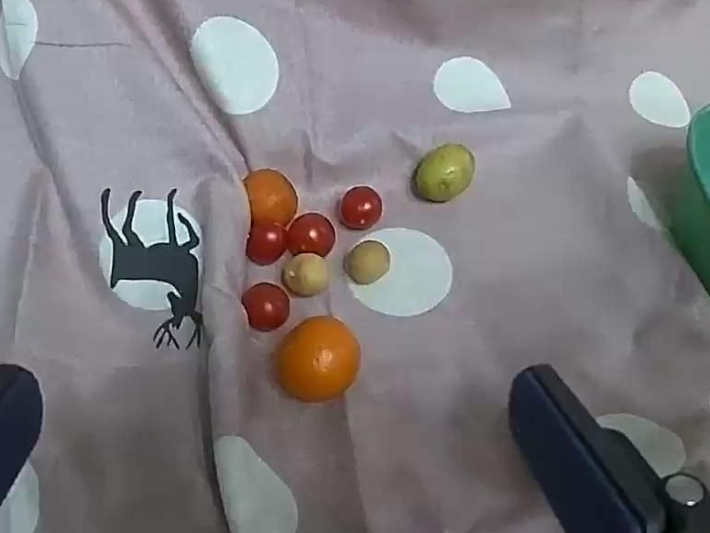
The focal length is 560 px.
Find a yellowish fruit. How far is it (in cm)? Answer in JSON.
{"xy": [369, 261], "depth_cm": 34.4}
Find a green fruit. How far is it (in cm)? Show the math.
Pixel: (445, 171)
Opposite edges: (416, 192), (472, 155)
Apparent size = sqrt((472 - 416)**2 + (192 - 155)**2) = 67 px
True size ~ 4.8 cm
Depth = focal length * true size / apparent size = 560 * 4.8 / 67 = 40.1 cm
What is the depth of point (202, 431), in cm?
28.6
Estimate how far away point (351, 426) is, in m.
0.275
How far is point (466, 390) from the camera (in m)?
0.288
